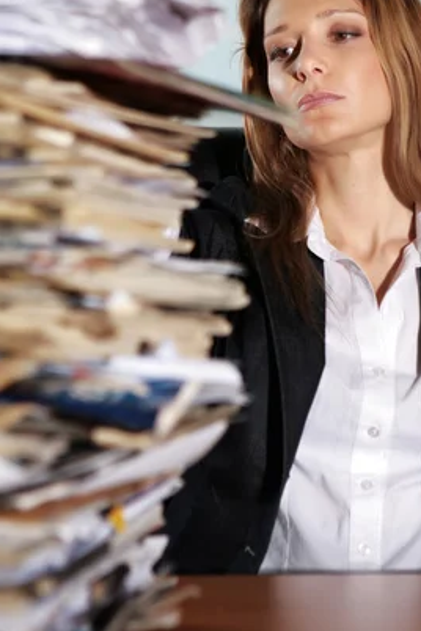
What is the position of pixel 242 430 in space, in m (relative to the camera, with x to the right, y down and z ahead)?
(0.04, 0.15, 1.61)

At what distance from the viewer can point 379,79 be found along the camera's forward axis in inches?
70.9

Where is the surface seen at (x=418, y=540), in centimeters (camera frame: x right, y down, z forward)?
(28, 31, 165)

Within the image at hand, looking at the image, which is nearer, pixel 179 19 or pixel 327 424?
pixel 179 19

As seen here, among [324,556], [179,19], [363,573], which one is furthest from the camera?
[324,556]

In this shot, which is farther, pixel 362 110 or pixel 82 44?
pixel 362 110

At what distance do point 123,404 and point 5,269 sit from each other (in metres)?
0.09

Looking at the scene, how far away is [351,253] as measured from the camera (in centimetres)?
186

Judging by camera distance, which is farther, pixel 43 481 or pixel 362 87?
pixel 362 87

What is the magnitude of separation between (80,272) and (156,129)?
0.58 feet

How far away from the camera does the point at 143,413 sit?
2.08ft

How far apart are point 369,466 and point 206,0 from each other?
1.03 meters

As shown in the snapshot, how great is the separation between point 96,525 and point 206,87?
0.81ft

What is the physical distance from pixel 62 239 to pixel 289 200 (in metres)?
1.25

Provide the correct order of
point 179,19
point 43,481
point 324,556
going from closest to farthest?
1. point 43,481
2. point 179,19
3. point 324,556

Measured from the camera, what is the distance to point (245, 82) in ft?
6.56

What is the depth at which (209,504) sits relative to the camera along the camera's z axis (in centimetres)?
165

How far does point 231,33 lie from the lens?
84.1 inches

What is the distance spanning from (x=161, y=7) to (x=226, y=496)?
1.03m

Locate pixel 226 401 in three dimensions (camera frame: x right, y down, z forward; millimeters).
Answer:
(10, 51, 725)

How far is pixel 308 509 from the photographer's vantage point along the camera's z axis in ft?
5.41

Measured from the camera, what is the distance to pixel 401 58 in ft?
5.95

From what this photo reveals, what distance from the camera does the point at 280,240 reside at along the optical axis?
68.4 inches
